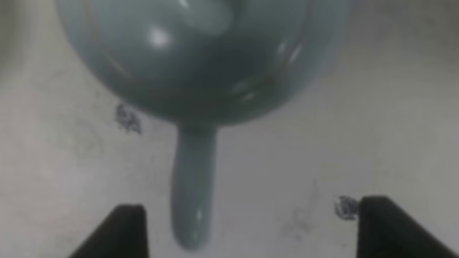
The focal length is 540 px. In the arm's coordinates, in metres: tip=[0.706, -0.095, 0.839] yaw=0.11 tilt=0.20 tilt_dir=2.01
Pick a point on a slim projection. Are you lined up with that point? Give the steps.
Slim projection: pixel (192, 185)
Going straight down, the gripper lands at: (243, 127)
Offset right in the image ≈ -0.018 m
Offset up in the image ≈ -0.022 m
Image right, in the arm's axes = (cos(yaw), sin(yaw)) = (cos(0.11), sin(0.11)) = (0.994, 0.110)
Image up, in the arm's axes = (-sin(yaw), cos(yaw)) = (-0.110, 0.994)
Move = offset right × image right + offset up × image up = -0.018 × (0.994, 0.110) + (-0.022) × (-0.110, 0.994) = (-0.015, -0.024) m
Target = tip + move = (0.706, -0.095) + (-0.015, -0.024) = (0.691, -0.119) m
Length of the move = √((-0.015)² + (-0.024)²) = 0.028 m
Lined up (within 0.02 m)? 0.028 ≥ 0.02, so no
